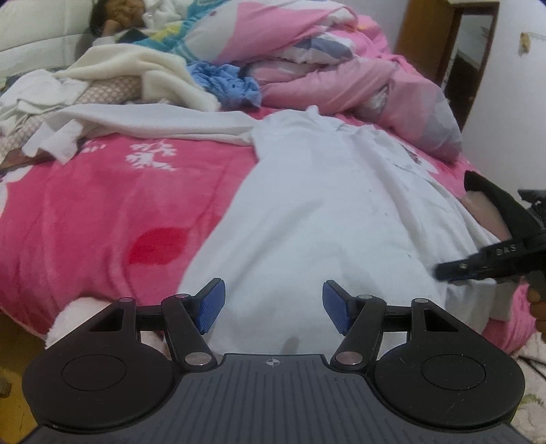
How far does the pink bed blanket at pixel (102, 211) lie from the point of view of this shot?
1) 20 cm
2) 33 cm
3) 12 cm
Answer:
1
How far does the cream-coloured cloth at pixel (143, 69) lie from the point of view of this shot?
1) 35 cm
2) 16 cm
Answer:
1
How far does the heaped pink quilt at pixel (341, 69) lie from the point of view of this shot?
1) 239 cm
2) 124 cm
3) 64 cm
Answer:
3
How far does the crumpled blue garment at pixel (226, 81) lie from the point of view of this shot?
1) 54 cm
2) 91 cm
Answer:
1
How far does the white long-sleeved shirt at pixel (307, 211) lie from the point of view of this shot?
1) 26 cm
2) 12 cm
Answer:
1
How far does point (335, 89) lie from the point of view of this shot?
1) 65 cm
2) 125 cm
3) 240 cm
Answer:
1
